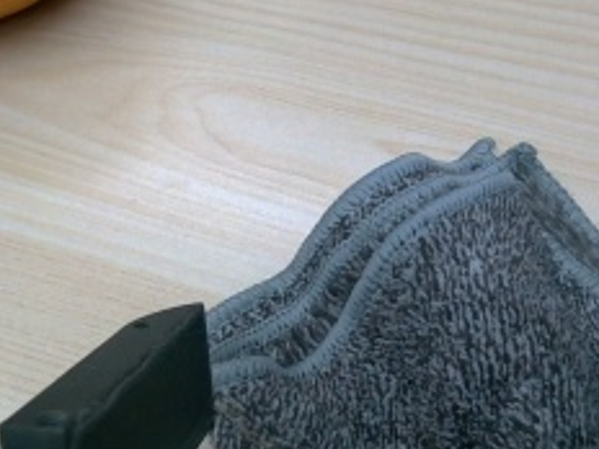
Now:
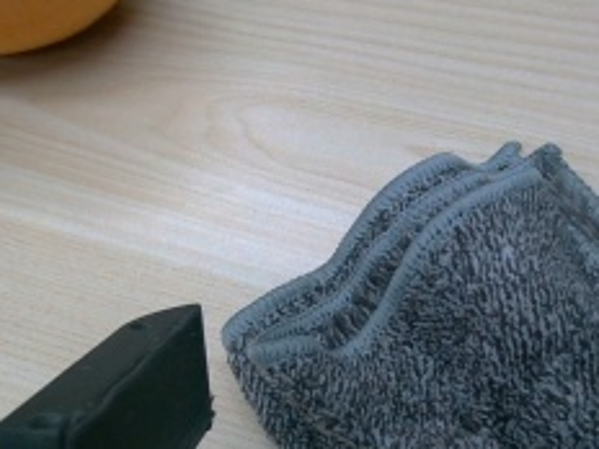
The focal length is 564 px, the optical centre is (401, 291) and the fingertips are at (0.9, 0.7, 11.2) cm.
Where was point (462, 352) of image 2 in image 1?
[426, 373]
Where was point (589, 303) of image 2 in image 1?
[561, 320]
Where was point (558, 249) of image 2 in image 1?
[530, 259]
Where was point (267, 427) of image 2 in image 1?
[218, 447]
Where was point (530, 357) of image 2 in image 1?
[497, 382]
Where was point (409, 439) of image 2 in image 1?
out of view
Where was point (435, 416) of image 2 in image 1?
[397, 439]
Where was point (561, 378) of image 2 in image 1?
[529, 405]
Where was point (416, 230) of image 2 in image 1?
[379, 240]
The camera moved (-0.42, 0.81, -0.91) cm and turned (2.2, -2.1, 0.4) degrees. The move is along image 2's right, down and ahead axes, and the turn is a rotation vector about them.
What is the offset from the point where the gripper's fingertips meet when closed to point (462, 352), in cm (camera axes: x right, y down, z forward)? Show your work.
Same point in image 1: (426, 373)
Lens distortion: small
Corrected for the turn = (426, 373) rotated by (-2.2, 2.1, -0.4) degrees = (448, 395)
Parallax in y = 395 - 352 = 43 px
Pixels from centre = 395 - 291 = 104 px
Depth = (focal length * move down - pixels from centre * move ahead) / parallax = (564 * 0.81 - 104 * (-0.91)) / 43 = (456.84 - (-94.64)) / 43 = 551.48 / 43 = 12.8 cm
Right of the camera = (x - centre x) * depth / focal length = (462 - 401) * 12.8 / 564 = 1.4 cm
Down from the camera = (y - centre y) * depth / focal length = (352 - 291) * 12.8 / 564 = 1.4 cm
Offset = (right, down, depth) - fingertips = (1.4, 1.4, 12.8) - (0.9, 0.7, 11.2) = (0.5, 0.7, 1.6) cm
If I closed now, would that point be between the fingertips? maybe
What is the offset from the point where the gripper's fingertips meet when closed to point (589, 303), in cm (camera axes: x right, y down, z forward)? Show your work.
Same point in image 1: (561, 320)
Lens distortion: small
Corrected for the turn = (561, 320) rotated by (-2.2, 2.1, -0.4) degrees = (584, 341)
Parallax in y = 341 - 303 = 38 px
Pixels from centre = 341 - 291 = 50 px
Depth = (focal length * move down - pixels from centre * move ahead) / parallax = (564 * 0.81 - 50 * (-0.91)) / 38 = (456.84 - (-45.5)) / 38 = 502.34 / 38 = 13.2 cm
Right of the camera = (x - centre x) * depth / focal length = (589 - 401) * 13.2 / 564 = 4.4 cm
Down from the camera = (y - centre y) * depth / focal length = (303 - 291) * 13.2 / 564 = 0.3 cm
Offset = (right, down, depth) - fingertips = (4.4, 0.3, 13.2) - (0.9, 0.7, 11.2) = (3.5, -0.4, 2.0) cm
If I closed now, would that point be between the fingertips? no
